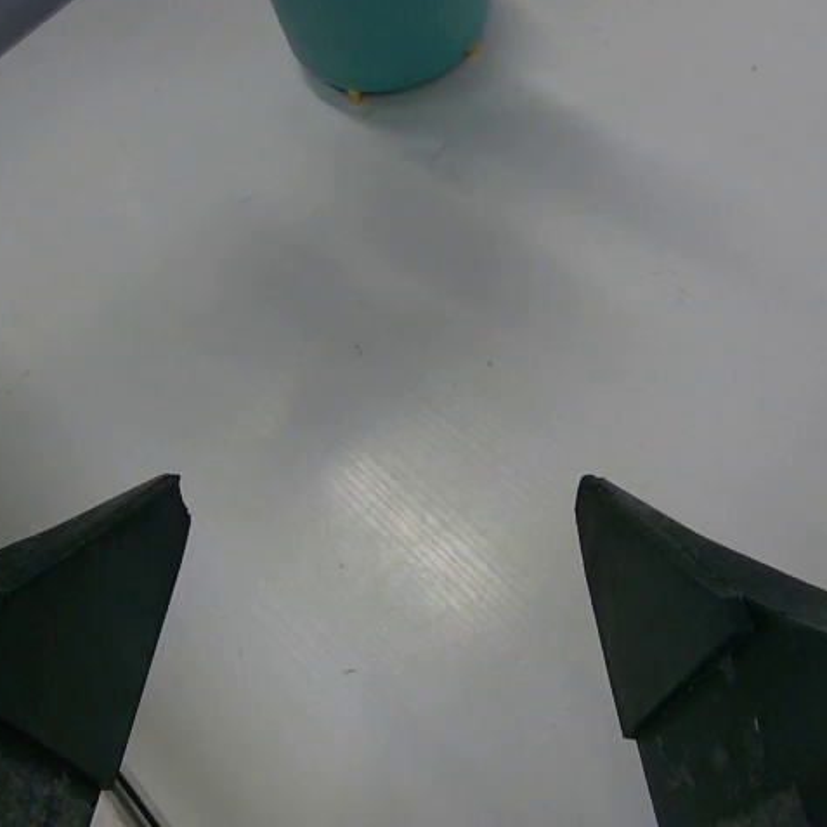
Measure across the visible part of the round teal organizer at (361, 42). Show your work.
Physical size ≈ 12.2 cm
Edges: (292, 46), (474, 46)
Size in the image = 474 - 292 = 182 px
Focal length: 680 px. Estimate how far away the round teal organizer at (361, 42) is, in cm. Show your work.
Depth = focal length × physical size / size in the image = 680 × 12.2 / 182 = 45.6 cm
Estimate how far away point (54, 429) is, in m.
0.412
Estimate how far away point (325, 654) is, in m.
0.338
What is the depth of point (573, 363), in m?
0.377
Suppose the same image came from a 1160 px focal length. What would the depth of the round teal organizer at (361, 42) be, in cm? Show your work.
Depth = focal length × physical size / size in the image = 1160 × 12.2 / 182 = 77.8 cm
